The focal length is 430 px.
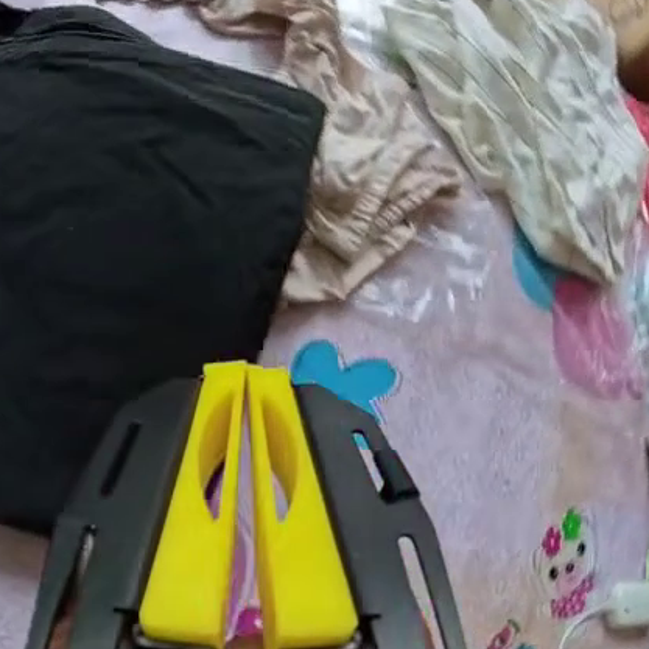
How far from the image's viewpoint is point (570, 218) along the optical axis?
0.529 m

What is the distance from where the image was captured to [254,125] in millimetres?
370

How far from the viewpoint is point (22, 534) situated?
0.884 ft

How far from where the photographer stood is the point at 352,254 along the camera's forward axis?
1.399 feet

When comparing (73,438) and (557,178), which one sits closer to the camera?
(73,438)

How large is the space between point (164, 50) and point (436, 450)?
0.481 metres

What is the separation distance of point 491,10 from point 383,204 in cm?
50.6

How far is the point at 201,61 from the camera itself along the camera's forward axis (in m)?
0.369

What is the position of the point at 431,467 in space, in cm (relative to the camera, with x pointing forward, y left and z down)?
(42.5, -11.3, 14.2)

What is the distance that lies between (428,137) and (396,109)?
0.054 metres

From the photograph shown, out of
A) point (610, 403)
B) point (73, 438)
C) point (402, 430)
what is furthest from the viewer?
point (610, 403)

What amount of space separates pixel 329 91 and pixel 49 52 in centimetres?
30.2

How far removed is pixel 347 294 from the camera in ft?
1.429

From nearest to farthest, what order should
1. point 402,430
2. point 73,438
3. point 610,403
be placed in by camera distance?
point 73,438
point 402,430
point 610,403

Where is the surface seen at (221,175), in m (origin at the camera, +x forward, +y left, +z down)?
(0.353, 0.084, -0.129)

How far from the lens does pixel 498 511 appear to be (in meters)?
0.444

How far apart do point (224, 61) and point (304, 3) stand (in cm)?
11.8

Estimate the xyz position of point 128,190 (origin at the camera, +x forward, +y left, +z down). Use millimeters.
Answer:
(340, 164, -119)

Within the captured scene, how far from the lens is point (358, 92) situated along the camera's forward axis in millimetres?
485

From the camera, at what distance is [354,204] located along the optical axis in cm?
42.6

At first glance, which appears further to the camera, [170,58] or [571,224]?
[571,224]

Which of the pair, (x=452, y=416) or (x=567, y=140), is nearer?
(x=452, y=416)

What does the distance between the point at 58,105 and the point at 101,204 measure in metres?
0.120
